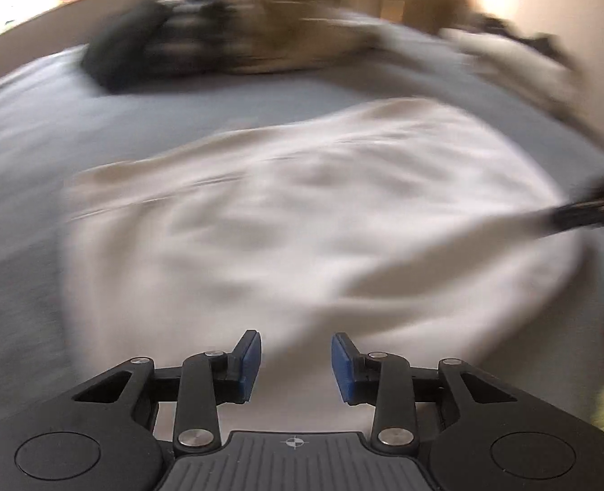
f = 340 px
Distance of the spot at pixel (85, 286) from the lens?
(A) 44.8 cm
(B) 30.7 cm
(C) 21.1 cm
(C) 21.1 cm
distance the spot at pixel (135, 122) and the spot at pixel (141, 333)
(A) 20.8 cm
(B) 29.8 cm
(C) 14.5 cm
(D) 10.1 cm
(B) 29.8 cm
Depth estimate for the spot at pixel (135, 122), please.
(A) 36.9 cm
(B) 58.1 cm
(A) 36.9 cm
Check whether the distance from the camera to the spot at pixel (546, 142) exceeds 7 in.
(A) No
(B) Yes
(B) Yes
